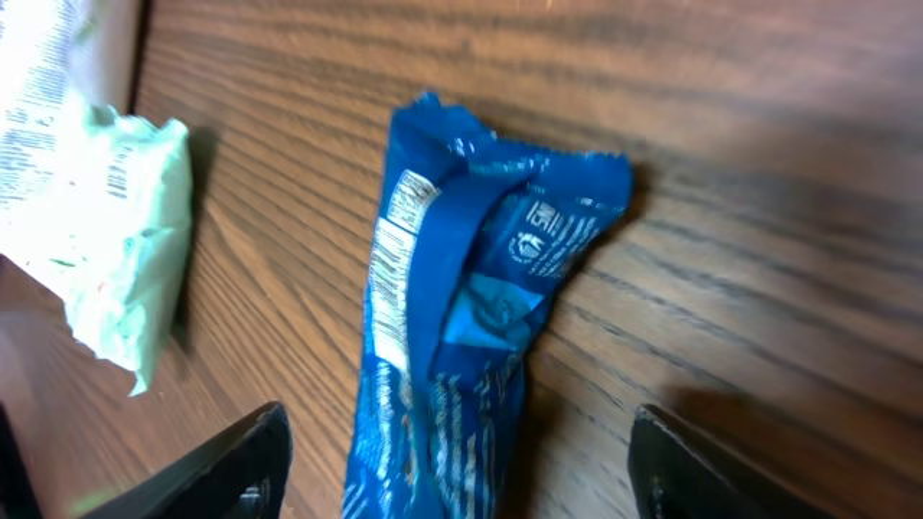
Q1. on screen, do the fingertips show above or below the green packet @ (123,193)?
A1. below

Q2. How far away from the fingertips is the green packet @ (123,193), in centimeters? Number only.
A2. 18.7

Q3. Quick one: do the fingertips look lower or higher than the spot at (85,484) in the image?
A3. higher

